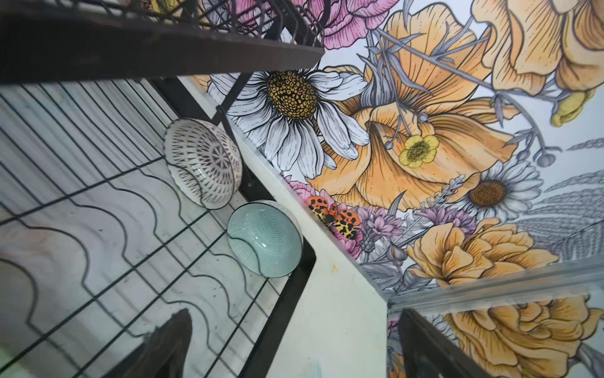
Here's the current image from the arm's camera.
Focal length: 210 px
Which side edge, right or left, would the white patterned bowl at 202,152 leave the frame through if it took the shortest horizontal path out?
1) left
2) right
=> 1
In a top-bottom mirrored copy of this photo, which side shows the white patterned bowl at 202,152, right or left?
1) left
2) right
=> 1
